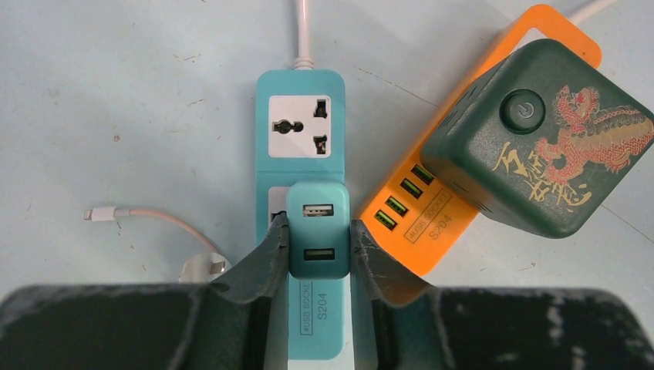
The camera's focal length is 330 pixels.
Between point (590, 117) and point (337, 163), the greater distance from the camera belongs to point (337, 163).
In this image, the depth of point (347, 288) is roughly 189 millimetres.
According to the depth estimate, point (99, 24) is 215 millimetres from the camera.
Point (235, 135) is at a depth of 212 millimetres.
